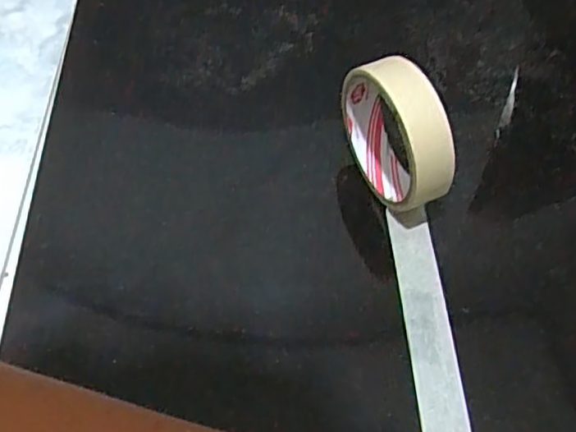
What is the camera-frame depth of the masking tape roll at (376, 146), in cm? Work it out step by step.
Edges: (376, 60), (424, 204)
Physical size across the view ≈ 9.1 cm
Size in pixels = √((424 − 376)² + (204 − 60)²) = 152 px
Focal length ≈ 610 px
Depth = focal length × physical size ÷ size in pixels = 610 × 9.1 ÷ 152 = 36.5 cm
